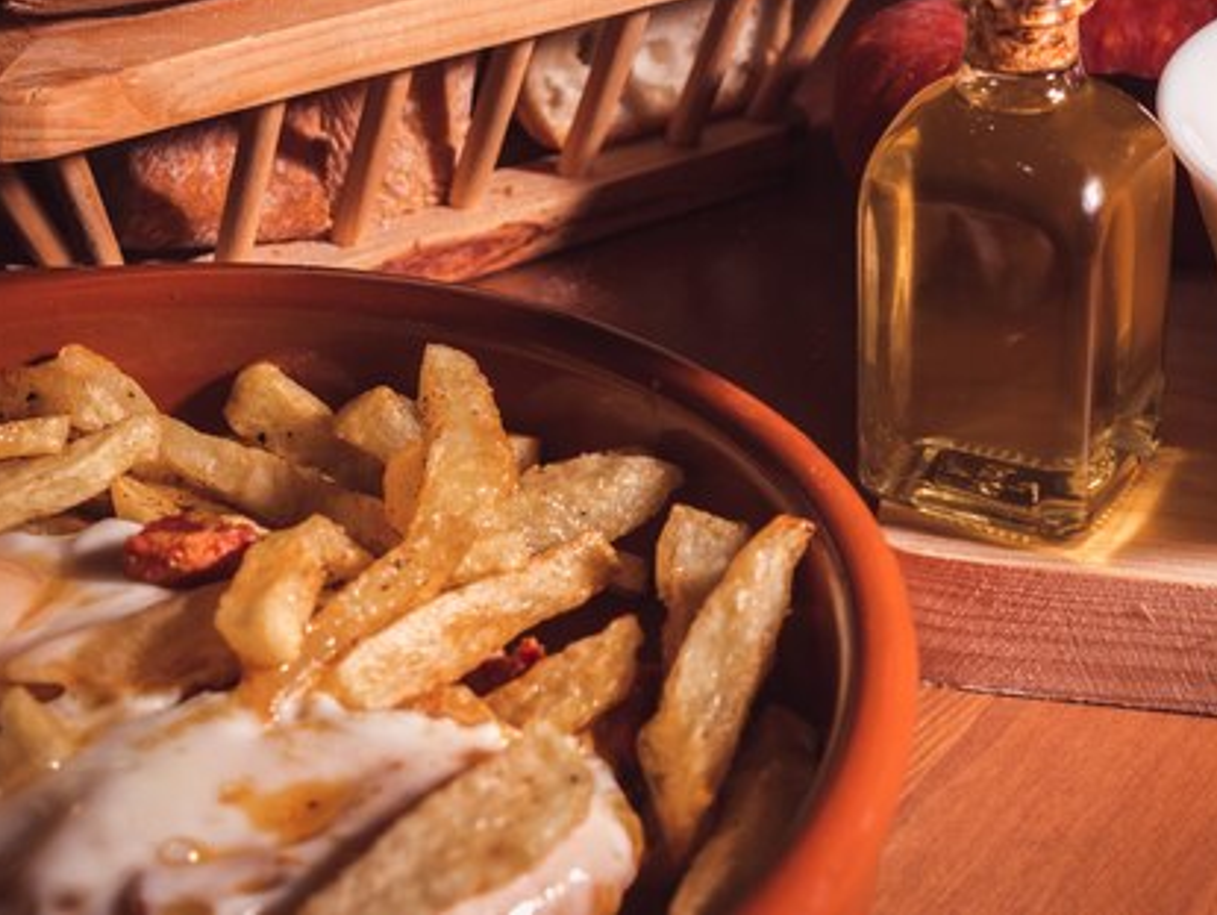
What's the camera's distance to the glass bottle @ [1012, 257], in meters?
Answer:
0.635 meters
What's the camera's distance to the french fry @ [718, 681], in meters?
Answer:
0.559 meters
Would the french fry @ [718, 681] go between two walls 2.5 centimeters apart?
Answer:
yes
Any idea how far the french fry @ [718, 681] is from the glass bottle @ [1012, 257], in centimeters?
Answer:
11.6 centimeters
